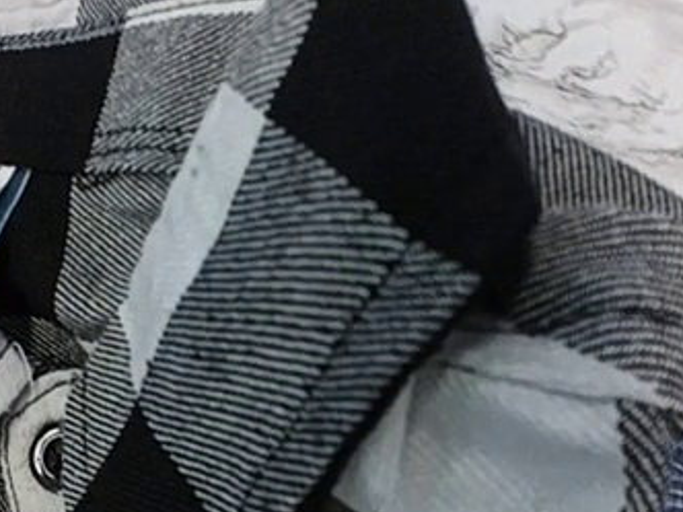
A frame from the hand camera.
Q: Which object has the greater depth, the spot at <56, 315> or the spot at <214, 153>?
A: the spot at <56, 315>
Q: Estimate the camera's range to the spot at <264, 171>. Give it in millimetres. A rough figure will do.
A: roughly 71 millimetres
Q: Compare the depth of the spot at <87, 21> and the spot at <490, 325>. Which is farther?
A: the spot at <87, 21>
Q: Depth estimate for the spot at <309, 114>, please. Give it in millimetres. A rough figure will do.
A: roughly 67 millimetres
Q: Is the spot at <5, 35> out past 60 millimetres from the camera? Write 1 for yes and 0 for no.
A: 1
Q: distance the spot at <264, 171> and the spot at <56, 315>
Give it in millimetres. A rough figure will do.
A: roughly 58 millimetres
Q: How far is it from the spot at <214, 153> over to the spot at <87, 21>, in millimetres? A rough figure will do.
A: roughly 66 millimetres
